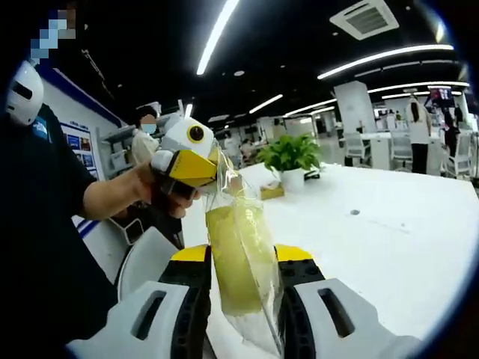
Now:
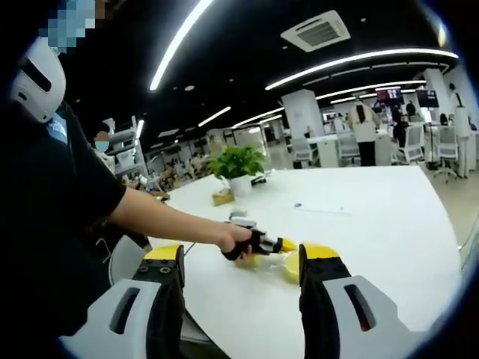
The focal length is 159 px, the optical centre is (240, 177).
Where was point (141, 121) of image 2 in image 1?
[190, 105]
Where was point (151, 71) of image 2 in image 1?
[196, 57]
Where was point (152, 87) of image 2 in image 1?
[198, 72]
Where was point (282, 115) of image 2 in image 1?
[334, 107]
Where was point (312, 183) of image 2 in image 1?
[370, 186]
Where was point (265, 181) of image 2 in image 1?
[318, 177]
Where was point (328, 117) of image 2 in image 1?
[379, 113]
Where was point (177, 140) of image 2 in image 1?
[227, 126]
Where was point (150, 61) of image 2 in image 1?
[194, 47]
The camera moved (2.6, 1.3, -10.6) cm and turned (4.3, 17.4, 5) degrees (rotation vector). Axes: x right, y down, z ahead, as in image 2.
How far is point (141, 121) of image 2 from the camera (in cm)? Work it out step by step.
In image 1: (190, 105)
Lens distortion: too large to triangulate
Estimated depth ≈ 370.0 cm
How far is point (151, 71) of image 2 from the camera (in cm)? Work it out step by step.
In image 1: (196, 57)
Lens distortion: too large to triangulate
Estimated depth ≈ 201.9 cm
